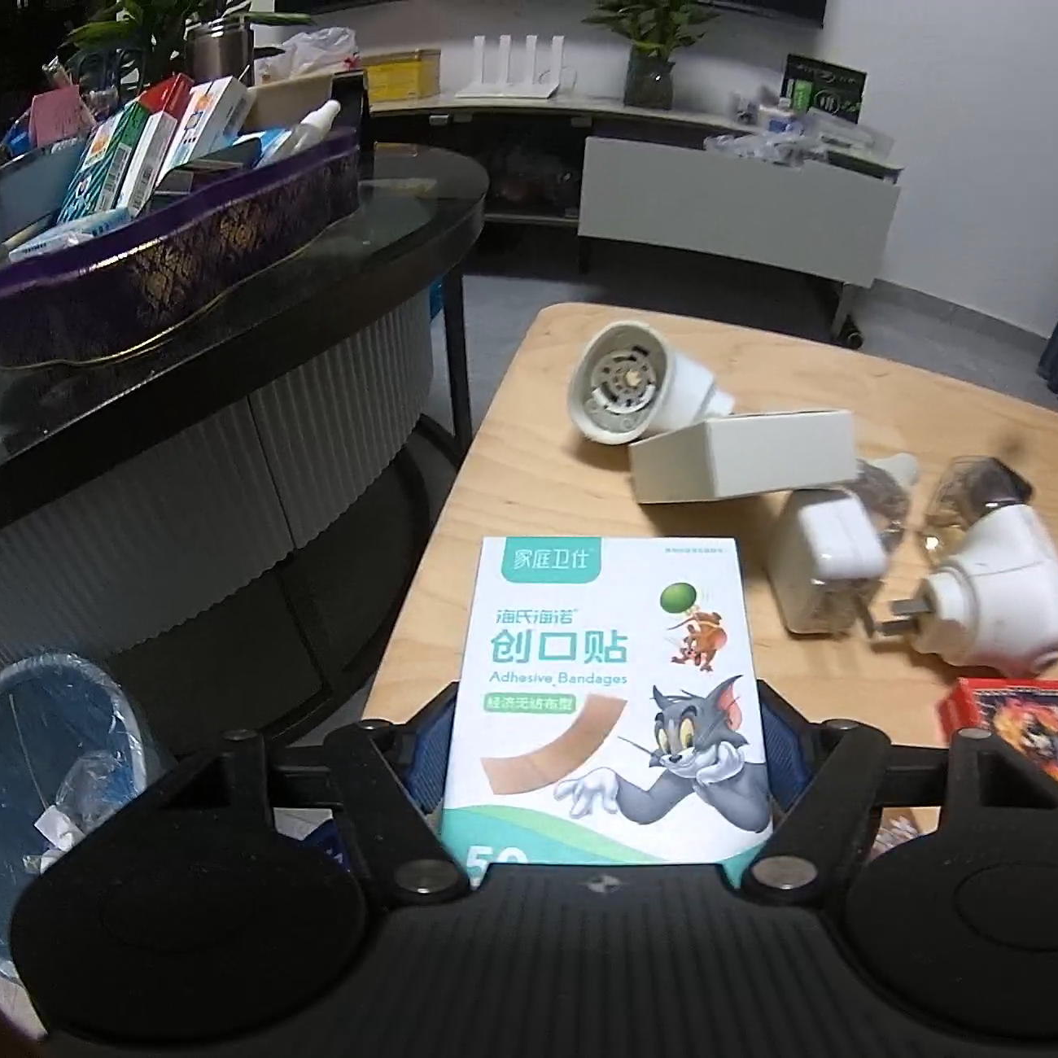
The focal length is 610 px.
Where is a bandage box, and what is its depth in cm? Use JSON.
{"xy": [611, 701], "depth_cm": 13.1}
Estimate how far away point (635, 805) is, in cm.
11.5
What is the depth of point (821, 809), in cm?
7.4
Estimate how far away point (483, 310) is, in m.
1.201
